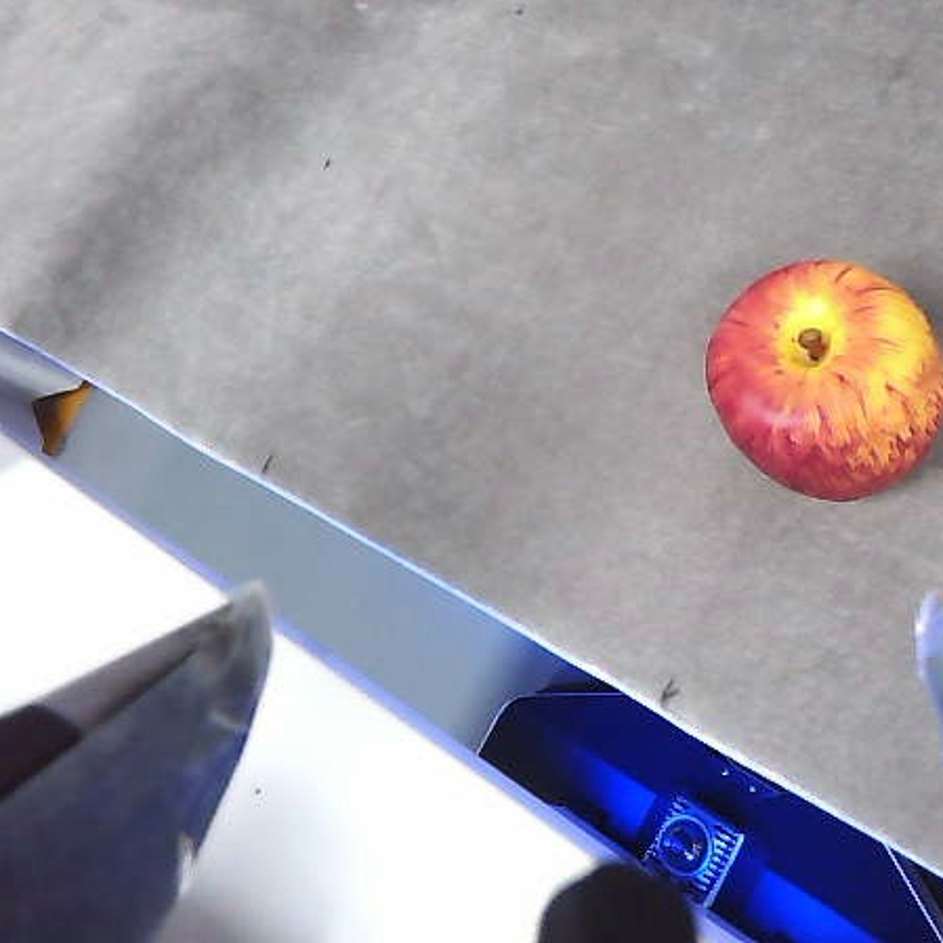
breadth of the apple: 75mm
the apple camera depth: 273mm
